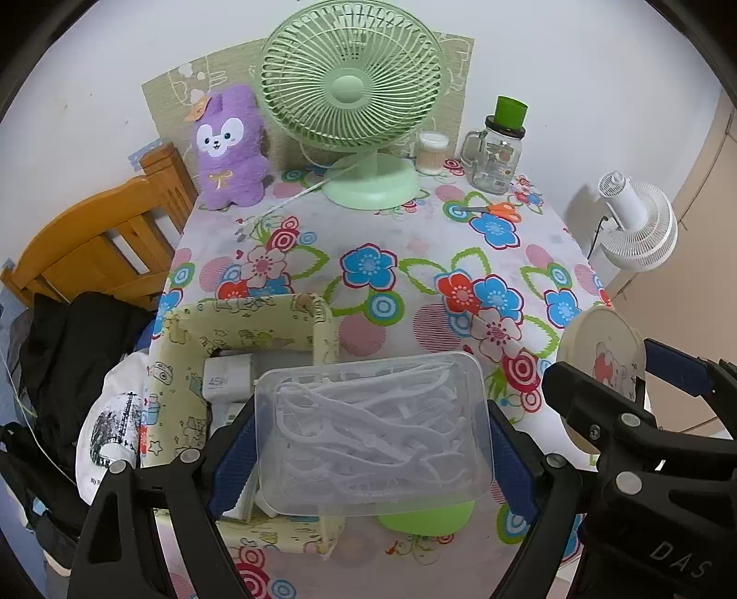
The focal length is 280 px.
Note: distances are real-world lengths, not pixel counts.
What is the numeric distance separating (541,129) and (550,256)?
1.208 feet

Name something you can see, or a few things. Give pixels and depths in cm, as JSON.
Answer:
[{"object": "white charger", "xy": [228, 377], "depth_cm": 25.7}, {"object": "patterned storage box", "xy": [184, 350], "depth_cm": 23.1}, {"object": "bench", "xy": [415, 249], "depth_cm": 38.5}]

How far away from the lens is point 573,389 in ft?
0.267

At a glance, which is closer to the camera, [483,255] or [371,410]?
[371,410]

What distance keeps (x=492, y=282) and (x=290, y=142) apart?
44.5 centimetres

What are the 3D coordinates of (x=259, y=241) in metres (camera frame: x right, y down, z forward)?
(-0.173, -0.124, 0.398)

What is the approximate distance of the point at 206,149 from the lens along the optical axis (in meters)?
0.345

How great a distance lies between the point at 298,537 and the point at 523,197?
0.615 meters

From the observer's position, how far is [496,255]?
38.3 cm

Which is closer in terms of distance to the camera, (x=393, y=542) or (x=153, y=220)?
(x=393, y=542)

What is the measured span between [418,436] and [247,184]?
47.1 centimetres

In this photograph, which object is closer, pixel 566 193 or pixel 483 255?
pixel 483 255

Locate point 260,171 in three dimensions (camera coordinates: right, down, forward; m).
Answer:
(-0.188, -0.257, 0.406)

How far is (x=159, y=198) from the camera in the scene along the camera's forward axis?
1.373 ft

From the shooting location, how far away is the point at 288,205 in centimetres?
43.9

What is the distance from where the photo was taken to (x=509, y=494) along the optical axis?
0.073 m

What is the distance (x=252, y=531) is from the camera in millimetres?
150

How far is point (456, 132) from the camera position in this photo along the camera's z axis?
0.476 m
